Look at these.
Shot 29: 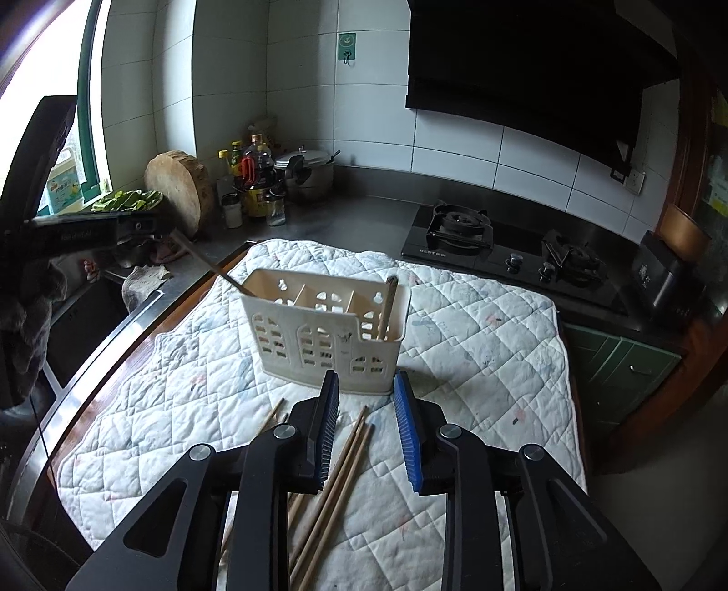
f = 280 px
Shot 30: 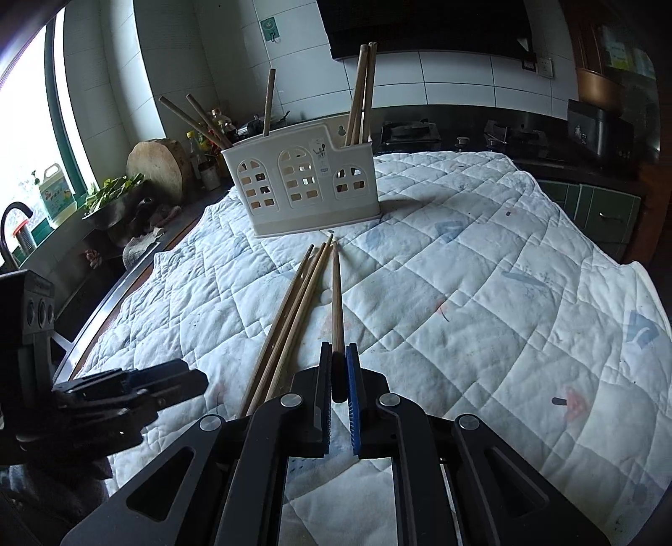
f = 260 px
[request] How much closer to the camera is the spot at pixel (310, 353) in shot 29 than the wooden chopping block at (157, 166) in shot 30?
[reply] 33.1 centimeters
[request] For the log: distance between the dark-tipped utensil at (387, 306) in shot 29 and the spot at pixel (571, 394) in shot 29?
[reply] 36.1 centimeters
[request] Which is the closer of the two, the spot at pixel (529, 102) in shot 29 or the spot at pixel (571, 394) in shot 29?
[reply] the spot at pixel (571, 394) in shot 29
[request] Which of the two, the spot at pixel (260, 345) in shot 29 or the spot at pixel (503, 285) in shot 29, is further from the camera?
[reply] the spot at pixel (503, 285) in shot 29
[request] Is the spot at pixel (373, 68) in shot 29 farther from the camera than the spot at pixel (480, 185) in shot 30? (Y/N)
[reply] Y
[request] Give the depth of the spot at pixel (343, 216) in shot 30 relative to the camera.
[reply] 34.6 centimeters
